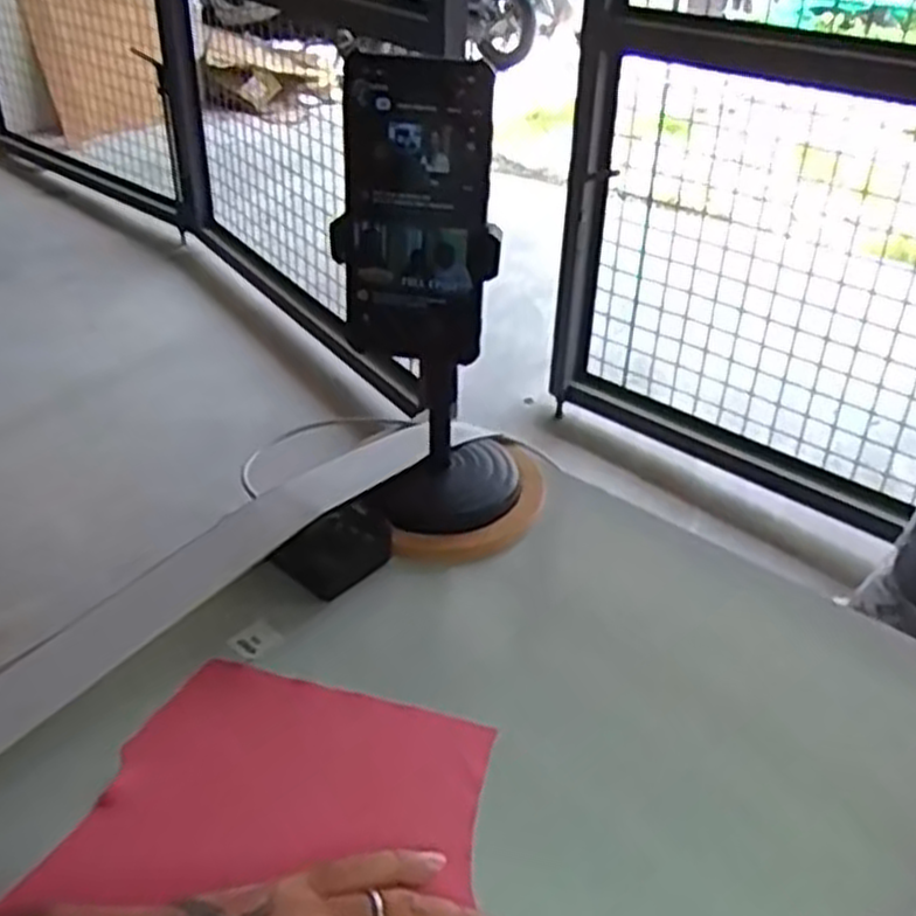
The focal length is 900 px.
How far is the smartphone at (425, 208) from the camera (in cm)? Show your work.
Edge pixels: (428, 57), (406, 358)
Physical span across the line of sight ≈ 16.9 cm
Apparent span = √((428 − 406)² + (358 − 57)²) = 302 px
Depth = focal length × physical span ÷ apparent span = 900 × 16.9 ÷ 302 = 50.4 cm
